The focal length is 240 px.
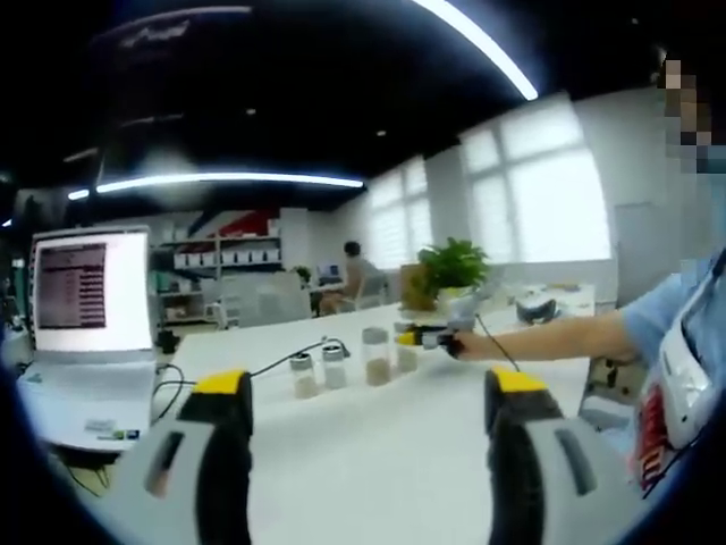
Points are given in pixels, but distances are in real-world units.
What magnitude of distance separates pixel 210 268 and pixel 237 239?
34.65 inches

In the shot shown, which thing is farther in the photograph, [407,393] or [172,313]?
[172,313]

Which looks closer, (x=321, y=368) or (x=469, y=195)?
(x=321, y=368)

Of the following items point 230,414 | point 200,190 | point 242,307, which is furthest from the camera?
point 200,190

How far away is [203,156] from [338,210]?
353.0 centimetres

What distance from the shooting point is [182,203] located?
3904 millimetres

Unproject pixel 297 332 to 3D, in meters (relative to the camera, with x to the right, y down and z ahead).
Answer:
(-0.306, 0.266, 0.957)

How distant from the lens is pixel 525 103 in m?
1.750

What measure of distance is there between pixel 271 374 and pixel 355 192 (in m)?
4.864

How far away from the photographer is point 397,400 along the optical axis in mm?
406

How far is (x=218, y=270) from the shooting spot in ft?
13.807

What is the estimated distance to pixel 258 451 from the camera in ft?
0.798

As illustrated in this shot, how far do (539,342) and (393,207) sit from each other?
3.851 metres

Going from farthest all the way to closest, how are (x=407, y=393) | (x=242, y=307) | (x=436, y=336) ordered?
(x=242, y=307) > (x=436, y=336) > (x=407, y=393)

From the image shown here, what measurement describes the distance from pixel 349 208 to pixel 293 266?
1816 mm

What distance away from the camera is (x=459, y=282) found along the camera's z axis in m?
1.062

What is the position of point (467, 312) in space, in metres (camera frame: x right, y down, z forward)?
(0.211, 0.092, 0.470)

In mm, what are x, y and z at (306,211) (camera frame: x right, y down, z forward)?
(-1506, -1398, 5461)

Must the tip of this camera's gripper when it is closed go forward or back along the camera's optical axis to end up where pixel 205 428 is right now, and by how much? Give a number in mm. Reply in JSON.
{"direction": "back", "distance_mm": 72}

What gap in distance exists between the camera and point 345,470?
0.223m

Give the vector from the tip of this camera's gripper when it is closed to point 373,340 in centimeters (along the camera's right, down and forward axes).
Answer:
(1.2, 9.5, 35.3)

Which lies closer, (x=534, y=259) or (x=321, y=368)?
(x=321, y=368)

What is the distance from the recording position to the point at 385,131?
2.531 metres

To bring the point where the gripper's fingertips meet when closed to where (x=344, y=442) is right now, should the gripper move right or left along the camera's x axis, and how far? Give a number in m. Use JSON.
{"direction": "left", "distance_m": 0.035}

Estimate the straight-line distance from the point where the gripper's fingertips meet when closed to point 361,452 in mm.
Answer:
249

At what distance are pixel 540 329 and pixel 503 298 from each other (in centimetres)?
93.4

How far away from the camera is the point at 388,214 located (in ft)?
13.523
